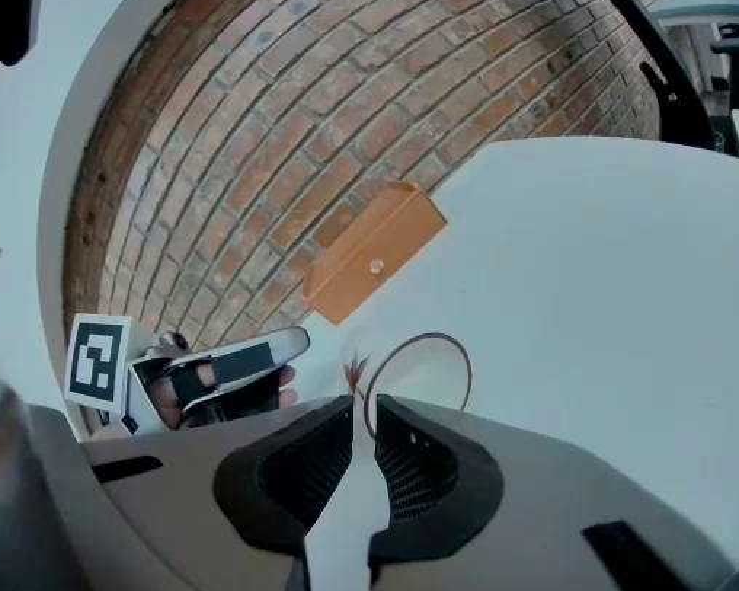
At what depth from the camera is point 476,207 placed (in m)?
0.277

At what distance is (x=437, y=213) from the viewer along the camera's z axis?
0.964 feet

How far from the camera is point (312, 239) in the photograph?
42.7cm

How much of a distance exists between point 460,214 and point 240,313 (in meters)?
0.511

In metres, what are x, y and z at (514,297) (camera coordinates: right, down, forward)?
(0.121, 0.002, 0.166)

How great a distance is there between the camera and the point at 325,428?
0.080 m

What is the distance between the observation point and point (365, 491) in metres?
0.150

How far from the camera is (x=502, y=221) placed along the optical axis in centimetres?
22.4

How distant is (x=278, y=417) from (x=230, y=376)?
70 millimetres

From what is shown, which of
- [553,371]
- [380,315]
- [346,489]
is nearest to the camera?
[553,371]

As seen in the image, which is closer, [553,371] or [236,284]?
[553,371]

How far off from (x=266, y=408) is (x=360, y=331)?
174 millimetres

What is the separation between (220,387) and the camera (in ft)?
0.398

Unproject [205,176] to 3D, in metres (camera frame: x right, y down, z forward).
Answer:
(-0.317, -0.231, 0.330)

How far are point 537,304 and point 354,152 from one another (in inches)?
14.80

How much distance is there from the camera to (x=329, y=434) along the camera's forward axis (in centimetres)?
8.4

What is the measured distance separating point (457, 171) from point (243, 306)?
558 mm

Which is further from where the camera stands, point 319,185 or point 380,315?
point 319,185

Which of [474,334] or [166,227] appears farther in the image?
[166,227]

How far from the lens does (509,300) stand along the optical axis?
6.62 inches

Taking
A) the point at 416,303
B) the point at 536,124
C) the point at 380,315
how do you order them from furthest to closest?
1. the point at 536,124
2. the point at 380,315
3. the point at 416,303

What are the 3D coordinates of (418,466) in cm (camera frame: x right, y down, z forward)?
(1.9, 6.3, 6.9)

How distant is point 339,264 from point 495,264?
209 millimetres
